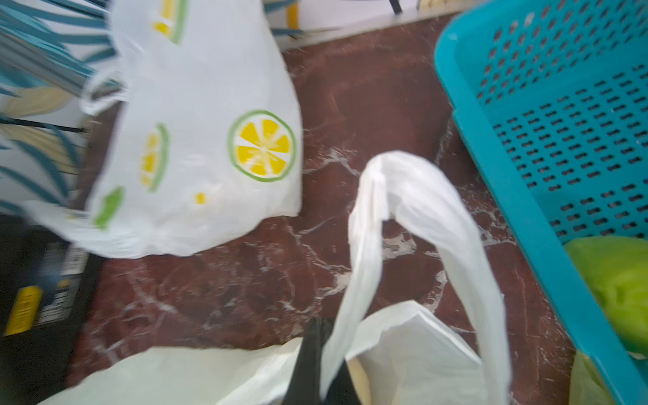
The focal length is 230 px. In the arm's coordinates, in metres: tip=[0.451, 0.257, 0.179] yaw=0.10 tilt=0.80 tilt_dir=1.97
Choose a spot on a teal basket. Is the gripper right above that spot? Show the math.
Teal basket: pixel (543, 66)
Spot straight below the gripper: (363, 296)
Offset right in the image ≈ 0.179 m
Offset up in the image ≈ 0.192 m
Image right, in the arm's axes = (cos(yaw), sin(yaw)) = (cos(0.10), sin(0.10)) = (0.995, 0.100)
Image up, in the arm's axes = (-sin(yaw), cos(yaw)) = (-0.100, 0.995)
Move = offset right × image right + offset up × image up = 0.179 × (0.995, 0.100) + 0.192 × (-0.100, 0.995) = (0.159, 0.209) m
New position = tip + move = (0.451, 0.257) + (0.159, 0.209) = (0.610, 0.466) m
Length of the move = √(0.159² + 0.209²) = 0.263 m
Lined up (within 0.02 m)? 0.263 ≥ 0.02, so no
